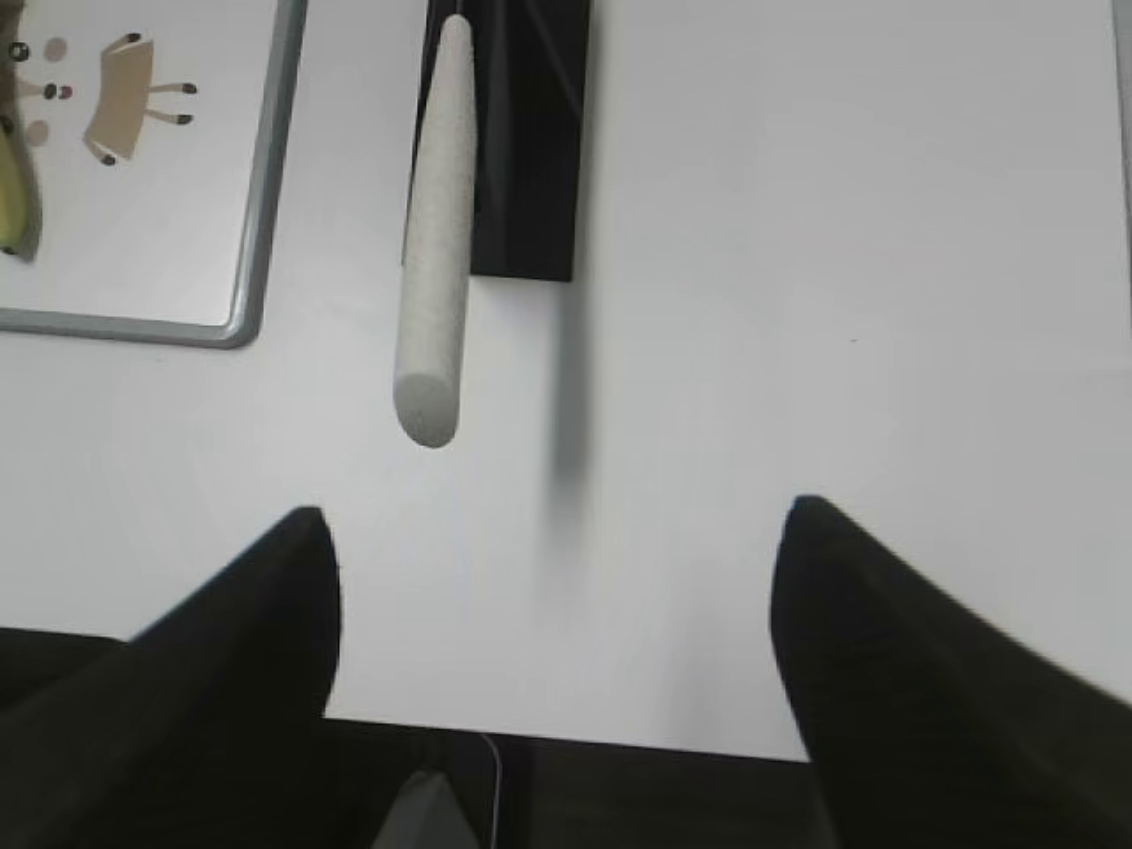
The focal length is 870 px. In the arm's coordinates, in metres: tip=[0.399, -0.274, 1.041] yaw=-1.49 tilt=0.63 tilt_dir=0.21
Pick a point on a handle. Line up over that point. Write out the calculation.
Handle: pixel (437, 237)
Going straight down, the gripper lands at: (608, 565)
Gap right in the image ≈ -0.043 m
Gap up in the image ≈ 0.092 m
Image right, in the arm's axes = (cos(yaw), sin(yaw)) = (cos(-1.49), sin(-1.49)) = (0.081, -0.997)
Image up, in the arm's axes = (-sin(yaw), cos(yaw)) = (0.997, 0.081)
Move = gap right × image right + gap up × image up = -0.043 × (0.081, -0.997) + 0.092 × (0.997, 0.081) = (0.088, 0.050) m
New position = tip + move = (0.399, -0.274) + (0.088, 0.050) = (0.487, -0.224) m
Distance to move = √(0.088² + 0.050²) = 0.101 m
Lined up already (within 0.02 m)? 0.101 ≥ 0.02, so no
